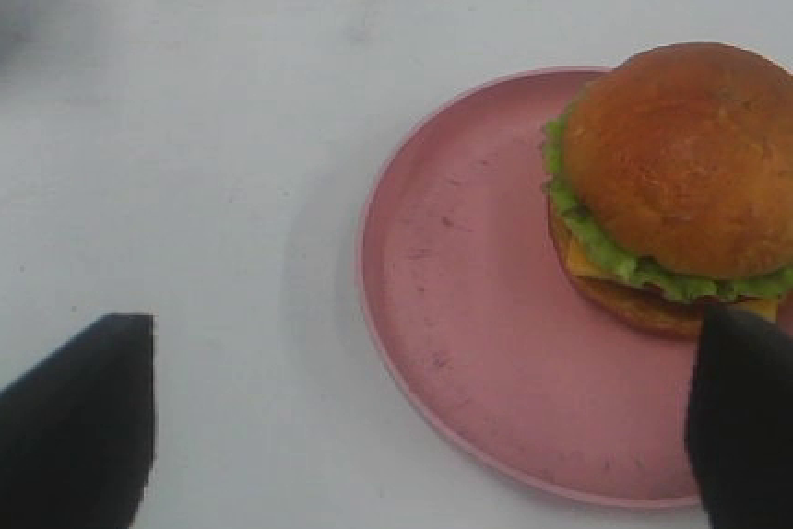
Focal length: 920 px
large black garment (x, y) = no large black garment in view
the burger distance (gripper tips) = 224 mm
